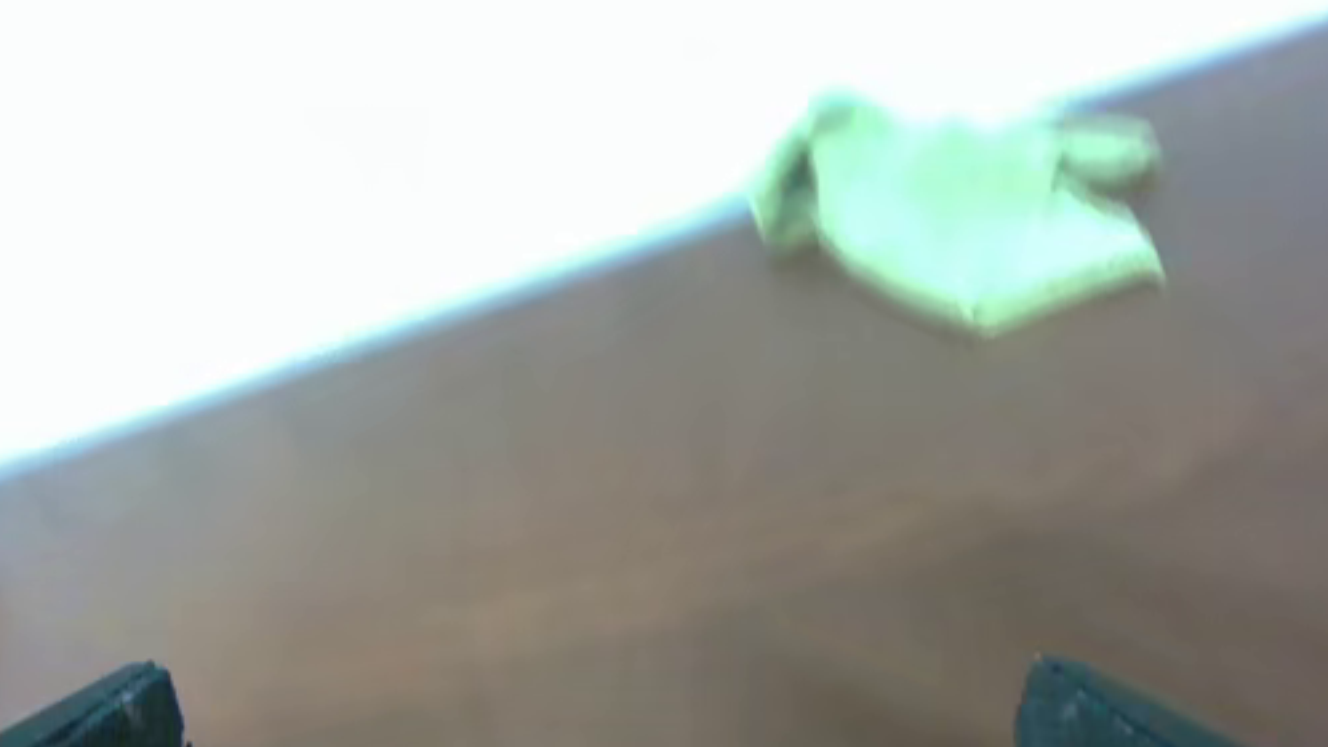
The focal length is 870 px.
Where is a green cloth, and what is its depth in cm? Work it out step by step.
Pixel: (958, 212)
Endpoints: (752, 203), (1146, 233)
Size in the image = √((1146 − 752)² + (233 − 203)²) = 395 px
True size ≈ 22.1 cm
Distance from the camera = focal length × true size / size in the image = 870 × 22.1 / 395 = 48.7 cm
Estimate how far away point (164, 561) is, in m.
0.522
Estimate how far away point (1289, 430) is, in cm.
32.7
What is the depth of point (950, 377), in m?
0.416
